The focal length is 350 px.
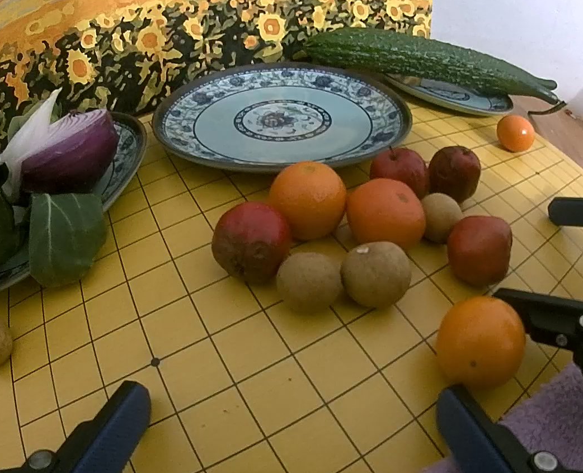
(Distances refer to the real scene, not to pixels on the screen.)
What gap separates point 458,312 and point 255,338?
7.4cm

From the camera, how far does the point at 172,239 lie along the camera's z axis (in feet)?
0.523

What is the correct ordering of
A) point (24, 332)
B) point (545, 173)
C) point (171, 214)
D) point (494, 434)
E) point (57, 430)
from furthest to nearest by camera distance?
1. point (545, 173)
2. point (171, 214)
3. point (24, 332)
4. point (57, 430)
5. point (494, 434)

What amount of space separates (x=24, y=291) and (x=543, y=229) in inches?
11.77

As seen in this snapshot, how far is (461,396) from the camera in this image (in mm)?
86

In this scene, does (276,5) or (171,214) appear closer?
(171,214)

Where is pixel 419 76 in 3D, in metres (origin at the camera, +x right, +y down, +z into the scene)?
(0.115, -0.152, 0.277)

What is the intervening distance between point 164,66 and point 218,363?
25.5cm

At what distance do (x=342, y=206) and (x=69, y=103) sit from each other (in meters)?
0.246

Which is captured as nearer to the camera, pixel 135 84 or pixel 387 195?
pixel 387 195

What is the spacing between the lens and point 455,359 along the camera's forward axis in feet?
0.316

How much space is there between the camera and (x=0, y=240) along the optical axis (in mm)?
115

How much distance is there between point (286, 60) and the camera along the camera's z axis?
30.8 cm

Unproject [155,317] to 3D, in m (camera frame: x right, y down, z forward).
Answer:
(-0.056, 0.032, 0.129)

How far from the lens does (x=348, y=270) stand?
0.124 metres

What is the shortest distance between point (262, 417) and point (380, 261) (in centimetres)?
6.9

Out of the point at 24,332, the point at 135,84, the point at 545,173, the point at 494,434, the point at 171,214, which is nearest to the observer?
the point at 494,434

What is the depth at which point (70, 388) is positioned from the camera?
106 mm

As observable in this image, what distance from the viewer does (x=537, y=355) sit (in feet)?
0.377

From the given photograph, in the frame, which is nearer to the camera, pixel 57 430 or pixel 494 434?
pixel 494 434

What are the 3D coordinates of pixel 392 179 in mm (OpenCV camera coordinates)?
(47, -28, 156)

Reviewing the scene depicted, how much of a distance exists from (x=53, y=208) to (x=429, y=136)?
242 millimetres

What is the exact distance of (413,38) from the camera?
26.6cm
